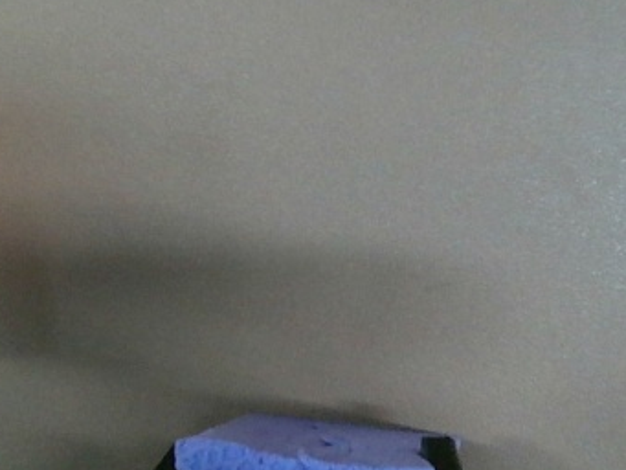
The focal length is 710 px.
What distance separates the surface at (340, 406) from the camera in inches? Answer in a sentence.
The surface at (340, 406) sits 7.6in from the camera.
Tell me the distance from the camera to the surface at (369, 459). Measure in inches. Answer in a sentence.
The camera is separated from the surface at (369, 459) by 5.5in.
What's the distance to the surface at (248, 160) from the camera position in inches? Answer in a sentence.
The camera is separated from the surface at (248, 160) by 7.9in.
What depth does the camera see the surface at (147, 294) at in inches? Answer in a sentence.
The surface at (147, 294) sits 8.1in from the camera.
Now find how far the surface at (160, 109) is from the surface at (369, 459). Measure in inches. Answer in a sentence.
The segment joining the surface at (369, 459) and the surface at (160, 109) has a length of 4.6in.
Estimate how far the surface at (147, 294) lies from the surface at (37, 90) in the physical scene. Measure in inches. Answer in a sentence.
As the crow flies, the surface at (37, 90) to the surface at (147, 294) is 2.7in.
